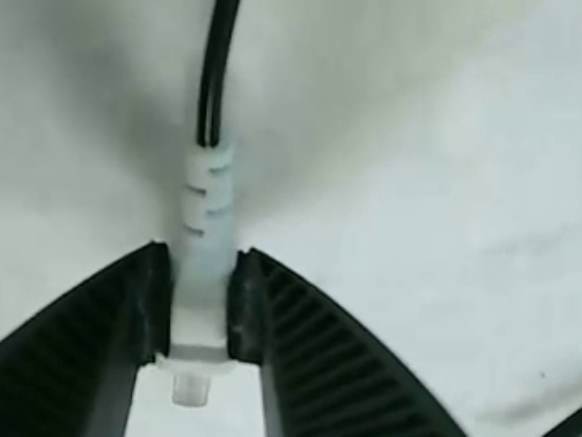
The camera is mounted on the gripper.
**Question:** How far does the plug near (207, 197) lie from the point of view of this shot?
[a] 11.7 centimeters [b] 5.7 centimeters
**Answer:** a

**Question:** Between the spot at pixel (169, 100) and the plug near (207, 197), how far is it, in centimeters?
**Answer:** 1.7 centimeters

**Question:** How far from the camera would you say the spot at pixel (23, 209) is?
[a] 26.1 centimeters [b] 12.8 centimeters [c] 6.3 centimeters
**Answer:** b

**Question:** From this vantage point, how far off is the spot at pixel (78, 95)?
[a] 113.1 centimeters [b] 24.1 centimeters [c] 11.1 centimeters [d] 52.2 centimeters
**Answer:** c

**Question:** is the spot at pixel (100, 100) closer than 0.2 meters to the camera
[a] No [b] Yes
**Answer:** b

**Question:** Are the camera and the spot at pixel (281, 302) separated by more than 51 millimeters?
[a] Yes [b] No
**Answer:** a

